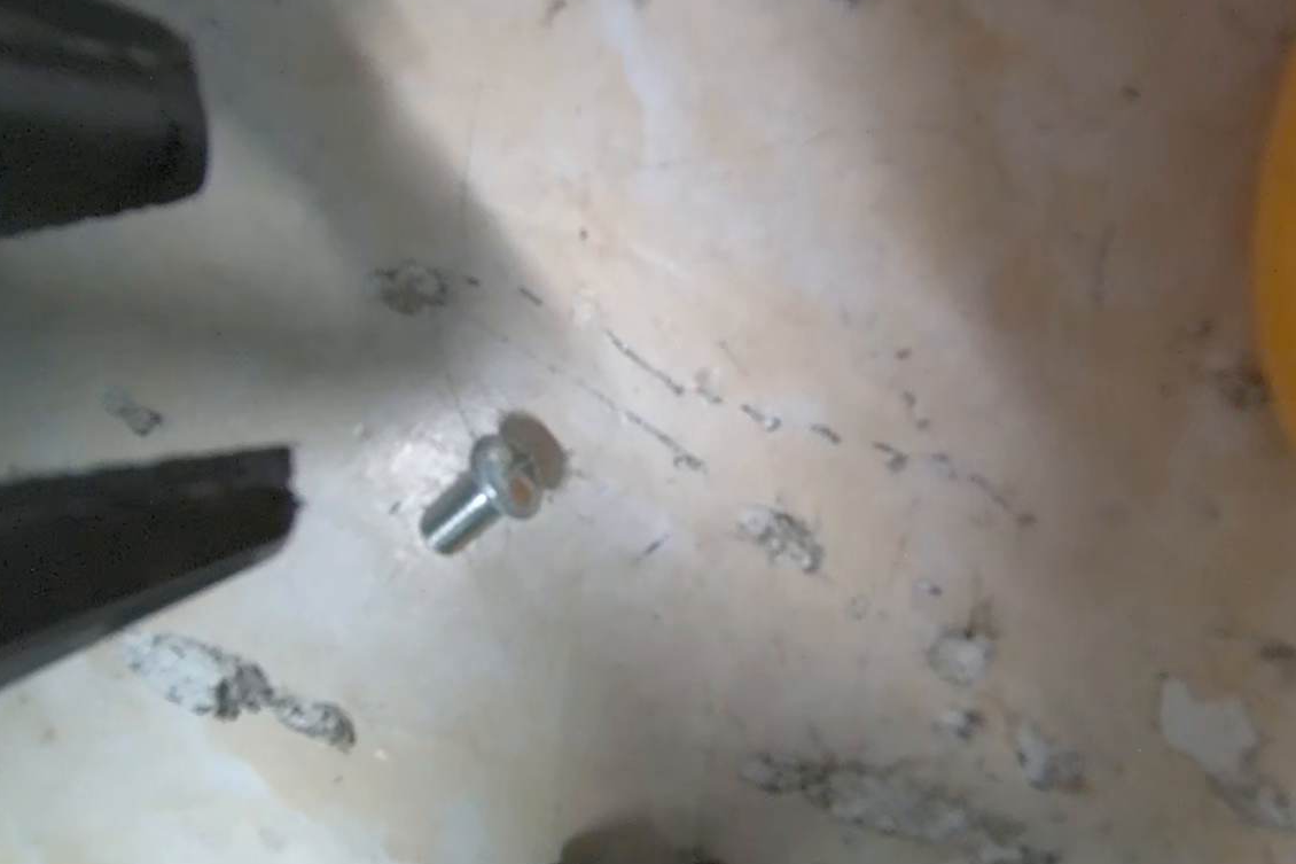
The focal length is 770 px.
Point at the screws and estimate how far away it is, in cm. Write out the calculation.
Pixel: (478, 497)
Edge pixels: (446, 554), (523, 453)
Size in the image = √((523 − 446)² + (554 − 453)²) = 127 px
True size ≈ 1.4 cm
Distance = focal length × true size / size in the image = 770 × 1.4 / 127 = 8.5 cm
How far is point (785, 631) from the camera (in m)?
0.086
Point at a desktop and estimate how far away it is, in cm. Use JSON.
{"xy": [851, 191], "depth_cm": 7.4}
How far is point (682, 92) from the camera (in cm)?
7.3
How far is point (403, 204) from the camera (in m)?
0.077
